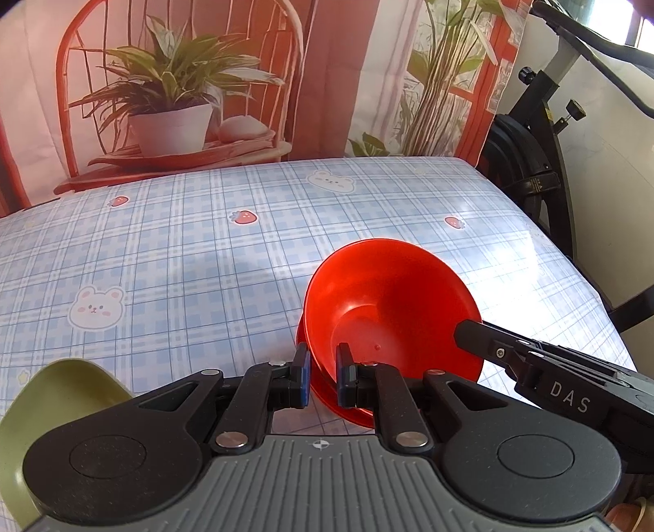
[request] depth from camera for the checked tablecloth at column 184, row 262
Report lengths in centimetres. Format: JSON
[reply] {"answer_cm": 28.4}
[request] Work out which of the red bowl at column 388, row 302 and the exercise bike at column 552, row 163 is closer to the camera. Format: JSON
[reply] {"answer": "red bowl"}
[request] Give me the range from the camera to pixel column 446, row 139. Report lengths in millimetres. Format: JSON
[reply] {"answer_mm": 619}
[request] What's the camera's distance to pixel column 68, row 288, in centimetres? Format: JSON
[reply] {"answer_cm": 23.9}
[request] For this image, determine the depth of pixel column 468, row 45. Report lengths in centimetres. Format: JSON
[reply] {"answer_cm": 43.4}
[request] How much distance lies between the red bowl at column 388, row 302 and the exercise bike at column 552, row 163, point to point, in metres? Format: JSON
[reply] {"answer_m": 0.719}
